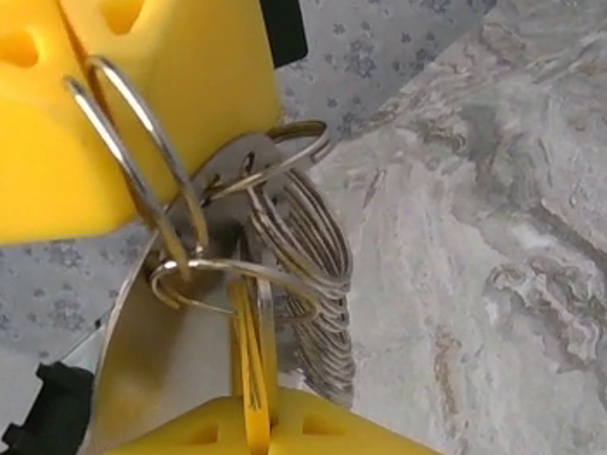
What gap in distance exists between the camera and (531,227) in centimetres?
50.1

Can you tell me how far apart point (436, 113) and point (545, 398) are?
1.110ft

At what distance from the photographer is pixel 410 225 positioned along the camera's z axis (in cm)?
58.3

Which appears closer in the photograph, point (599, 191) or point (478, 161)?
point (599, 191)

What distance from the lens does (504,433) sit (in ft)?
1.350

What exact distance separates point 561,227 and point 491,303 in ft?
0.239

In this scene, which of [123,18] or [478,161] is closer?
[123,18]

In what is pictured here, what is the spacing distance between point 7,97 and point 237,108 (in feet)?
0.094

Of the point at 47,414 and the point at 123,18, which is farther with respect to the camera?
the point at 47,414

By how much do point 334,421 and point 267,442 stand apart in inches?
0.39

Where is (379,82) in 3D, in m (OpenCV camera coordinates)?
(0.090, -0.174, 0.807)

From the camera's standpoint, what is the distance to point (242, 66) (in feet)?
0.272

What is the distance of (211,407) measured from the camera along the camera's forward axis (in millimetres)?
88

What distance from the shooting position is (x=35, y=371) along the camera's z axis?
18.32 inches

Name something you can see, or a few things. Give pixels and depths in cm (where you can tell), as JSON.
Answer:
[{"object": "brass key", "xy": [253, 365]}, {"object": "marble table", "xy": [595, 192], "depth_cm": 48.8}, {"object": "grey oval keyring", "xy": [147, 365]}]

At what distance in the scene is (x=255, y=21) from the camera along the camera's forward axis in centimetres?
8.5

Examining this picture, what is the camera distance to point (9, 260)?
75.2 centimetres

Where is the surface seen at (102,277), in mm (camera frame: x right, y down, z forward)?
(-240, 60, 798)
